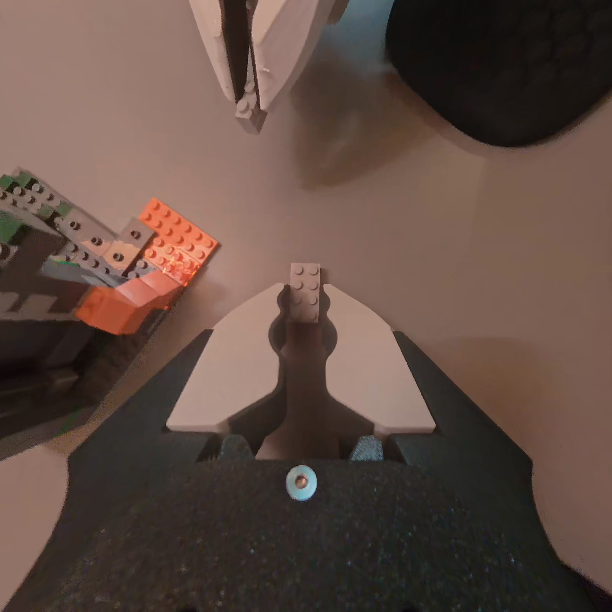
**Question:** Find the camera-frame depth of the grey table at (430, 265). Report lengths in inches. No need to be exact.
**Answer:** ~6 in

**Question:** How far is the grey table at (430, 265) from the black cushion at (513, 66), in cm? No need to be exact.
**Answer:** ~11 cm

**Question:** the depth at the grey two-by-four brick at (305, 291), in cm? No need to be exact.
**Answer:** ~14 cm

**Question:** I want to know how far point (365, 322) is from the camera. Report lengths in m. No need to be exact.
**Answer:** ~0.10 m

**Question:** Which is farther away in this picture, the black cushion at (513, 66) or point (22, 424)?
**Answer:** the black cushion at (513, 66)

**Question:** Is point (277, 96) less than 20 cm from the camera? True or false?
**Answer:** true

